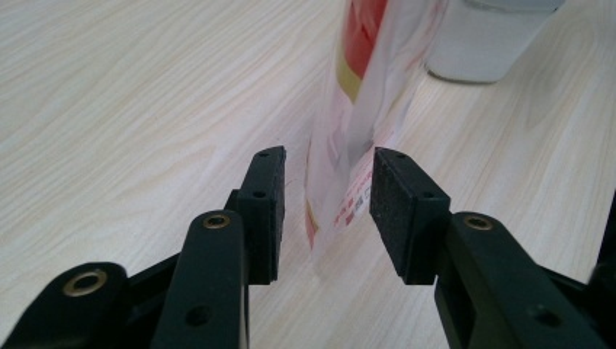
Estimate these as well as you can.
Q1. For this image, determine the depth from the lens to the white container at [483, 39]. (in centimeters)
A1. 22.2

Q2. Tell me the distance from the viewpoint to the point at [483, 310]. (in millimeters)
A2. 56

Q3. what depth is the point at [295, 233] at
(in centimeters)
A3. 19.1

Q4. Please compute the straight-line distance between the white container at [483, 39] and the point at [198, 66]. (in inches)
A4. 8.5

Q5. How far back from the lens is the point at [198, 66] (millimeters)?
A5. 257

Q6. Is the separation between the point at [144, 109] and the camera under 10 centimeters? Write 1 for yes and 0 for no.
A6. 0

